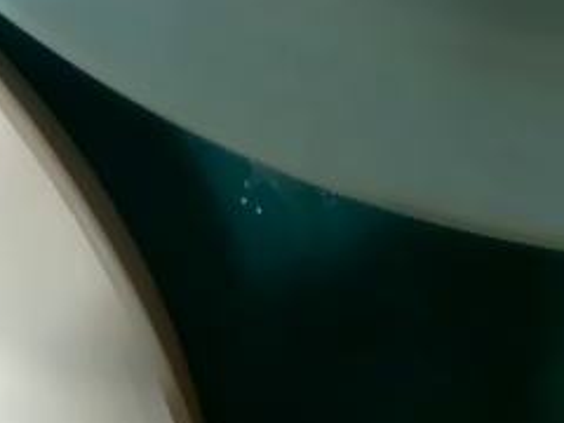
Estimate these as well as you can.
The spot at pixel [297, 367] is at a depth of 3.7 inches.
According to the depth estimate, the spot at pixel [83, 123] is 3.6 inches from the camera.
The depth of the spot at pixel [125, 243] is 3.7 inches.
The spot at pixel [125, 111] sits 3.5 inches from the camera.
